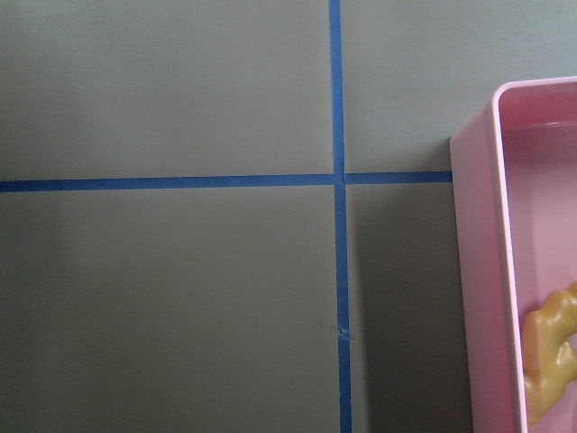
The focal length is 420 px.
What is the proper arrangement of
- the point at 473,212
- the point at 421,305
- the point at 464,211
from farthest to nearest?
1. the point at 421,305
2. the point at 464,211
3. the point at 473,212

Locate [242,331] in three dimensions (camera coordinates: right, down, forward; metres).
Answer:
(-0.041, 0.100, 0.371)

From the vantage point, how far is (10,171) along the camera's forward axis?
38.1 cm

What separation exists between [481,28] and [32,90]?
0.411 m

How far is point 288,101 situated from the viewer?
376 mm

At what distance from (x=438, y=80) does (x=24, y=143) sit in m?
0.378

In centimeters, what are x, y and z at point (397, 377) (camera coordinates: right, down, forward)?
(9.5, 13.9, 36.7)

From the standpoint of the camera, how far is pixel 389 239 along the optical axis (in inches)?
14.59

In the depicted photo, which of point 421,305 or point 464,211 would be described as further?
point 421,305

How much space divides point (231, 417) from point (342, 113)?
286 millimetres

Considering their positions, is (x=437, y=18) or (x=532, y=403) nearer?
(x=532, y=403)

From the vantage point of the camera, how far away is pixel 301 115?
0.376 m

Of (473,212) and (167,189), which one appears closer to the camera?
(473,212)

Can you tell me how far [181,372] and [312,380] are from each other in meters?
0.116

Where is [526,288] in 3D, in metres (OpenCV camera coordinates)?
(0.206, 0.060, 0.362)

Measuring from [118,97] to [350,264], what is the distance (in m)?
0.257

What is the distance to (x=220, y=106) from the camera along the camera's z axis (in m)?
0.378

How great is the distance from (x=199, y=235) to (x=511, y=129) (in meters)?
0.290

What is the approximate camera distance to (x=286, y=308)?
1.217ft

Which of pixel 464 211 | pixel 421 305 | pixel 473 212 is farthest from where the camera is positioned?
pixel 421 305

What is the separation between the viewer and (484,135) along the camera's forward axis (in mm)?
288

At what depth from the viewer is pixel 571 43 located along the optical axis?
14.61 inches

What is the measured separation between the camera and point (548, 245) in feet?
1.191
